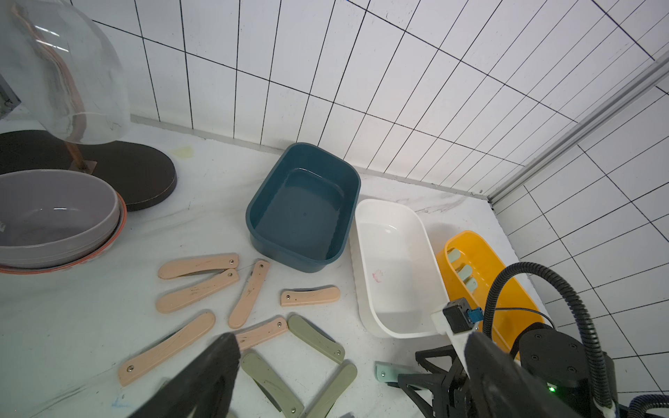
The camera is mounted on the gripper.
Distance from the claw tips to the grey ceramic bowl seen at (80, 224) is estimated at 14.9 in.
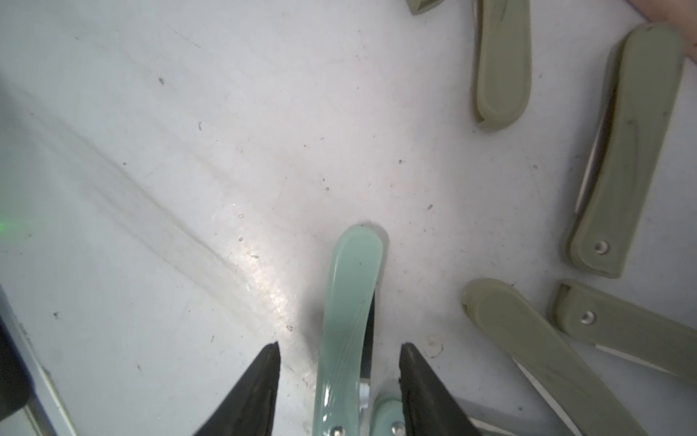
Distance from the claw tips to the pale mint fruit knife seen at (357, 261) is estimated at 1.4 in.
